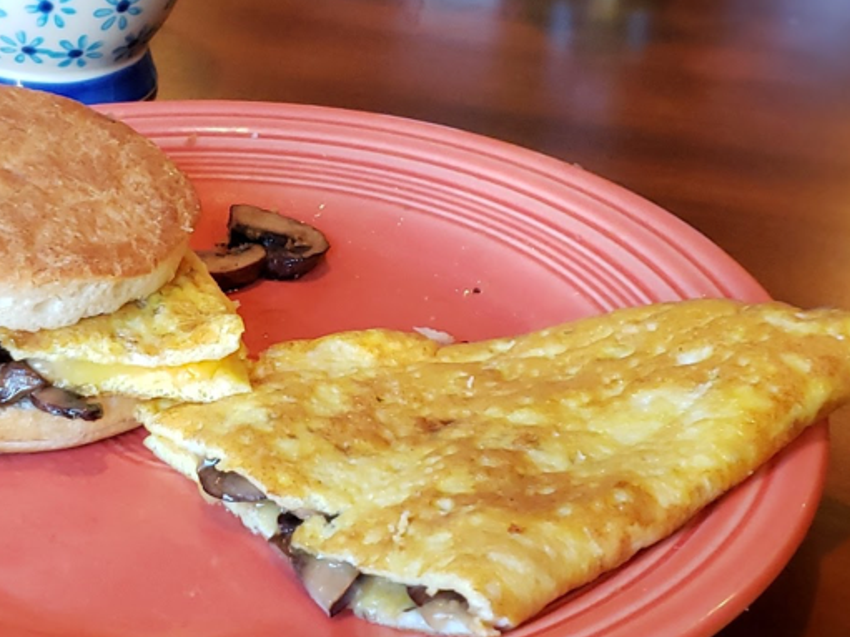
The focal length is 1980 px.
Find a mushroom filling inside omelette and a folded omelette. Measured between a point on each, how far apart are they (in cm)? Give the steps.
Mushroom filling inside omelette: at (336, 572), depth ≈ 38.2 cm
Folded omelette: at (508, 451), depth ≈ 39.7 cm
Gap across the image ≈ 4.2 cm
Depth gap = 39.7 - 38.2 = 1.5 cm
Distance = sqrt(gap across the image^2 + depth gap^2) = sqrt(4.2^2 + 1.5^2) = 4.5 cm
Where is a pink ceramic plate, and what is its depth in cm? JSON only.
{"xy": [113, 524], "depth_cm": 40.7}
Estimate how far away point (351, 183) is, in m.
0.510
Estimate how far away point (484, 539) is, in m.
0.371
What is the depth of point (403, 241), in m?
0.492
